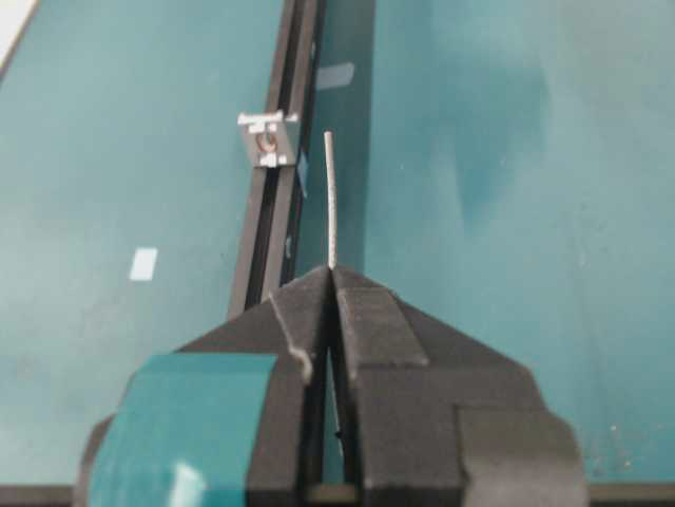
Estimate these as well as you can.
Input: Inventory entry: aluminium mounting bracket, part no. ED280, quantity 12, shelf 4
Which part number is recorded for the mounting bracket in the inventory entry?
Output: ED280
Input: please estimate depth for point (275, 143)
Output: Point (275, 143) sits about 29.3 cm away.
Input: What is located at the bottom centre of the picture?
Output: Gripper fingers
Input: Find the depth of the black rail seen at (275, 222).
Output: Roughly 28.4 cm.
Input: Is it point (655, 310) or point (426, 129) that's farther from the camera?
Output: The more distant is point (426, 129).
Input: What's the range from the camera to point (224, 125)?
Output: About 37.9 cm.
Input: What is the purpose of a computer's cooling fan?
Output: It moves air to carry heat away from the components.
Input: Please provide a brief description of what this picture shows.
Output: A dark gripper holds a thin, light-coloured wire-like piece above a teal surface, on which a dark rail carries a small metal bracket.
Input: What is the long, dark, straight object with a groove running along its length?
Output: A rail
